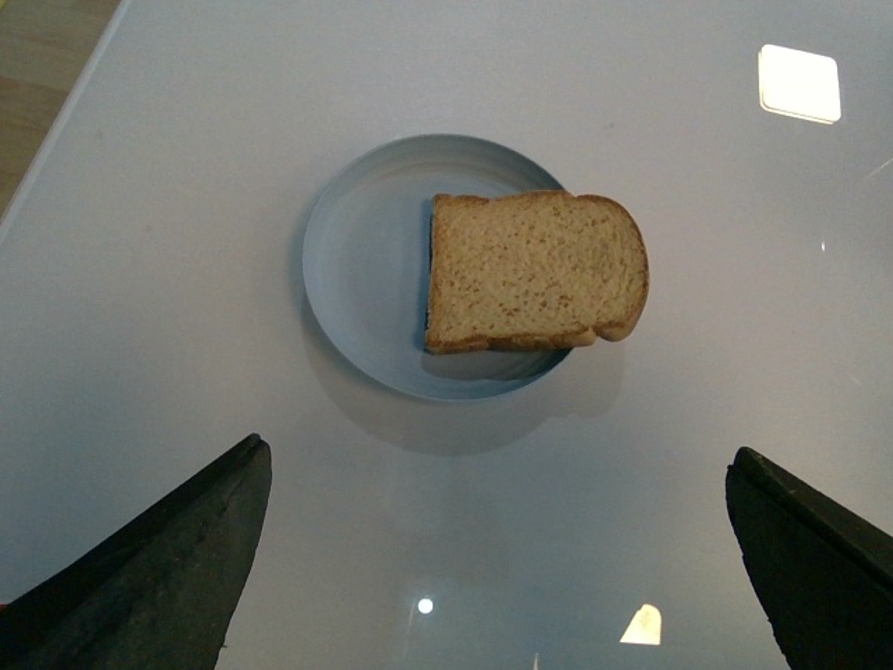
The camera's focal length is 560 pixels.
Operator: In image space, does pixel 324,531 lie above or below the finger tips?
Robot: Below
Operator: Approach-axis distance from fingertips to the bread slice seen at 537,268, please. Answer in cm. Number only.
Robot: 25.9
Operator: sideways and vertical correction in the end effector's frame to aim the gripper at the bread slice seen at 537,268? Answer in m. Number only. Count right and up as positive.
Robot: [+0.051, -0.069]
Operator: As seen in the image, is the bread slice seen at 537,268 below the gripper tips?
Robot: No
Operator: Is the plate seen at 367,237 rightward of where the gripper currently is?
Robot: No
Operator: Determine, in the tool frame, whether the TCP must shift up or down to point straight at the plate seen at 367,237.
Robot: down
